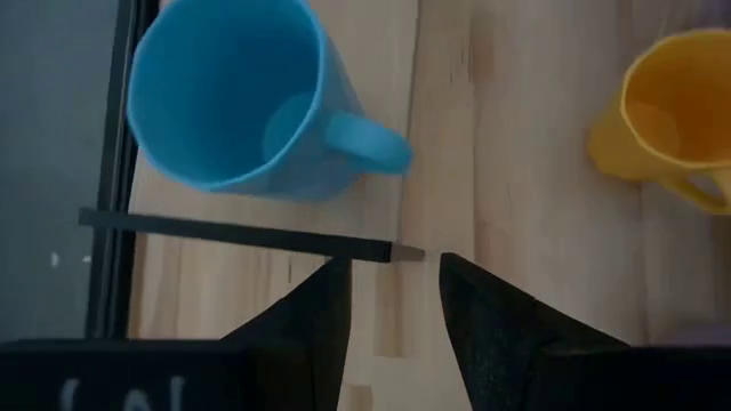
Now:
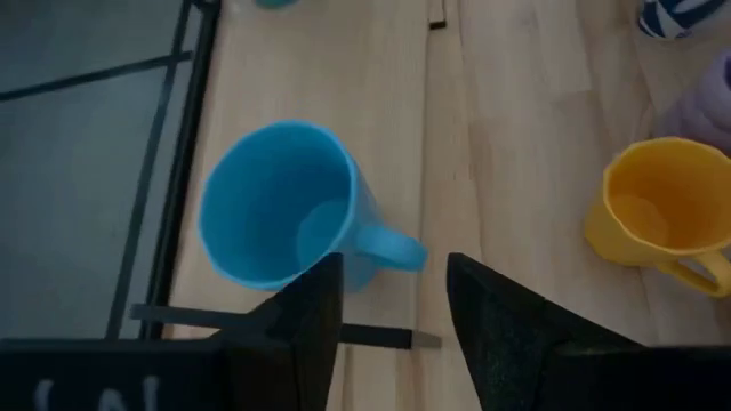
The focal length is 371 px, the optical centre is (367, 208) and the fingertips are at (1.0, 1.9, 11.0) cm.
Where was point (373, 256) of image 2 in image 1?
[349, 155]
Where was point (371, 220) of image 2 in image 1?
[346, 109]
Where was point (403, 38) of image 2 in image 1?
out of view
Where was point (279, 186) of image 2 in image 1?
[237, 67]
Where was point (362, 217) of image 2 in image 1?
[334, 103]
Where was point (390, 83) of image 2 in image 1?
out of view
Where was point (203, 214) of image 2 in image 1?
[133, 95]
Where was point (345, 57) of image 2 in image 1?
out of view
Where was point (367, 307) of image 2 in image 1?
[343, 216]
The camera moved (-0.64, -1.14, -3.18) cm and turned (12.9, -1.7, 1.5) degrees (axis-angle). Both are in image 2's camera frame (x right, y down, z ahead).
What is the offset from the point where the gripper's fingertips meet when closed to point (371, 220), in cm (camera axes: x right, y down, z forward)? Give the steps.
Same point in image 1: (346, 109)
Lens distortion: small
Without the rotation = (346, 109) rotated by (-12.9, 1.7, -1.5) degrees = (356, 195)
Disparity in y = 195 - 220 = -25 px
Pixels from centre = 195 - 208 = -13 px
Depth = (focal length × move down - pixels from centre × move ahead) / disparity = (371 × (-1.14) - (-13) × (-3.18)) / (-25) = (-422.94 - 41.34) / (-25) = -464.28 / (-25) = 18.6 cm
Right of the camera = (x - centre x) × depth / focal length = (371 - 367) × 18.6 / 371 = 0.2 cm
Down from the camera = (y - centre y) × depth / focal length = (220 - 208) × 18.6 / 371 = 0.6 cm
From the fingertips = (right, down, depth) - fingertips = (0.2, 0.6, 18.6) - (1.0, 1.9, 11.0) = (-0.8, -1.3, 7.6) cm
If I closed now, would that point be between the fingertips? no
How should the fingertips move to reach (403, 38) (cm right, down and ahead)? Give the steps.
Same point in image 1: out of view, so can't triangulate
Depth ≈ 30.7 cm
Right of the camera = (x - centre x) × depth / focal length = (403 - 367) × 30.7 / 371 = 3.0 cm
Down from the camera = (y - centre y) × depth / focal length = (38 - 208) × 30.7 / 371 = -14.1 cm
From the fingertips = (right, down, depth) - fingertips = (3.0, -14.1, 30.7) - (1.0, 1.9, 11.0) = (2.0, -16.0, 19.7) cm
If I closed now, would that point be between the fingertips? no
